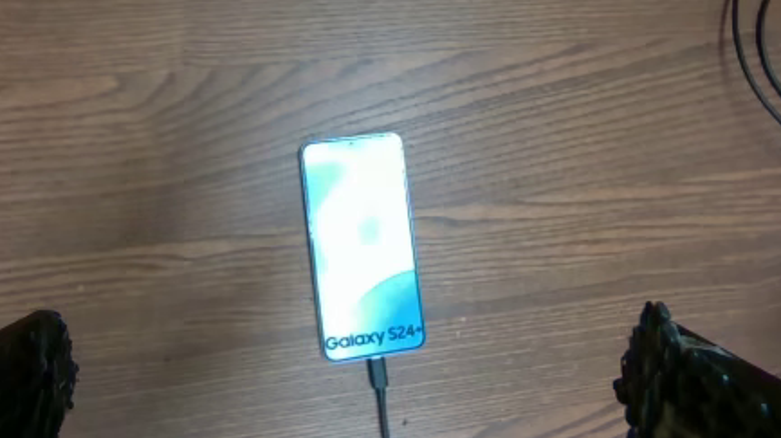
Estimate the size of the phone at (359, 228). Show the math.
Actual size ~ 15.8 cm
Edges: (349, 137), (374, 355)
Size in the image = sqrt((374 - 349)**2 + (355 - 137)**2) = 219 px
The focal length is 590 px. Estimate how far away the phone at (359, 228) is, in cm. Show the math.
Distance from the camera = focal length * actual size / size in the image = 590 * 15.8 / 219 = 42.6 cm
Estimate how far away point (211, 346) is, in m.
0.409
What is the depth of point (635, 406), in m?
0.099
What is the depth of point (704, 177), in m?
0.486
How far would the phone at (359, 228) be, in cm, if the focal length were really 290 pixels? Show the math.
Distance from the camera = focal length * actual size / size in the image = 290 * 15.8 / 219 = 20.9 cm
